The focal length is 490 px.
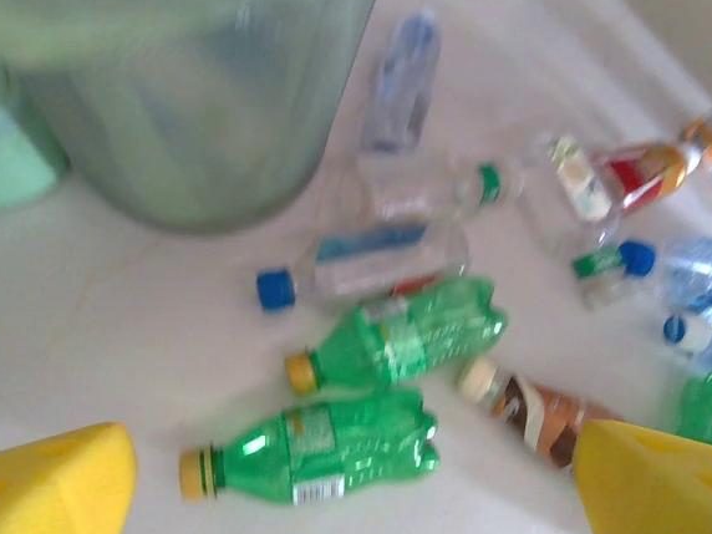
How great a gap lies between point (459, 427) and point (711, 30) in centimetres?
62.6

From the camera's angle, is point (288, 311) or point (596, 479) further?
point (288, 311)

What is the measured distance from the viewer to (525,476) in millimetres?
368

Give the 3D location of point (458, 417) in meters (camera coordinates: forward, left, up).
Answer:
(0.375, -0.078, -0.115)

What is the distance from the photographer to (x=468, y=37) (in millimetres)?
550

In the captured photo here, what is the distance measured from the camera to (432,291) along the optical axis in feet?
1.167

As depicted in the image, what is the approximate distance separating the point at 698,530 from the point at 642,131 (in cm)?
58.7

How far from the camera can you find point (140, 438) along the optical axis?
324 millimetres

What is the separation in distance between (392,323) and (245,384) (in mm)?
116

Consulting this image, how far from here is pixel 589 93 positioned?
1.818 ft

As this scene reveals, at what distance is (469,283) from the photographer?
363 mm

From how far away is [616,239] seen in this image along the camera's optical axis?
0.477 meters

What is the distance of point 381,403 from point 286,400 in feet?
0.251

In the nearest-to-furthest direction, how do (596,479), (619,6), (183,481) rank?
1. (596,479)
2. (183,481)
3. (619,6)

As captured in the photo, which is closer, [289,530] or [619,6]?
[289,530]

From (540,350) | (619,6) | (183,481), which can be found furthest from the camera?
(619,6)

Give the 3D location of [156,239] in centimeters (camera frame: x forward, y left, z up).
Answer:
(38.1, 15.7, 2.2)

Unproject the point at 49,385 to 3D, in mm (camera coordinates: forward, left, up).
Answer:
(325, 208, -80)

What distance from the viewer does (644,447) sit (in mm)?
78

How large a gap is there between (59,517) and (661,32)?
2.793 ft

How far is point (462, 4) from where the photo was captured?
22.50 inches

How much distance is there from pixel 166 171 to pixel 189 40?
0.115 m

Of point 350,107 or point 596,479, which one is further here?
point 350,107
